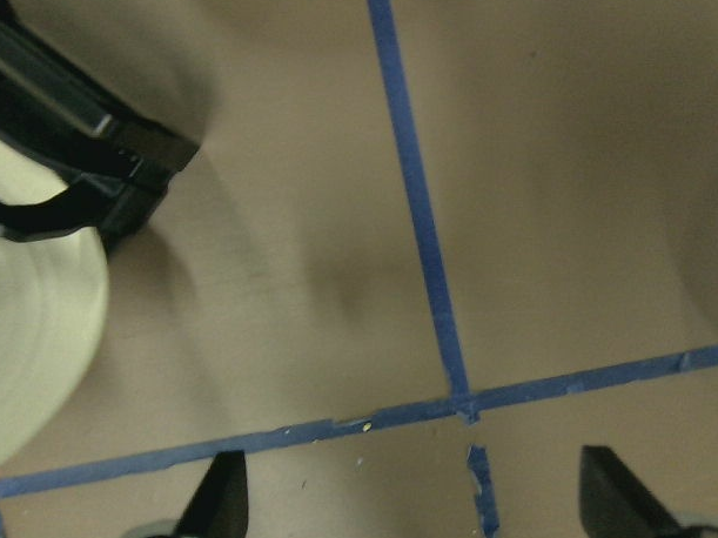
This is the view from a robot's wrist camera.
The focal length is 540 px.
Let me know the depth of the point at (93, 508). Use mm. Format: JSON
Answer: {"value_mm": 268}
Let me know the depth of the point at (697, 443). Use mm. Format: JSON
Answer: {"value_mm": 259}
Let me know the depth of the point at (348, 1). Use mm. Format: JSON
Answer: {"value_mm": 239}
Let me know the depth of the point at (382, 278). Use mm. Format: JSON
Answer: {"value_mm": 253}
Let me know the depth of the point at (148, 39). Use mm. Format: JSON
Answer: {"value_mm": 242}
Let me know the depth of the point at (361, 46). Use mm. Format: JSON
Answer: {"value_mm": 241}
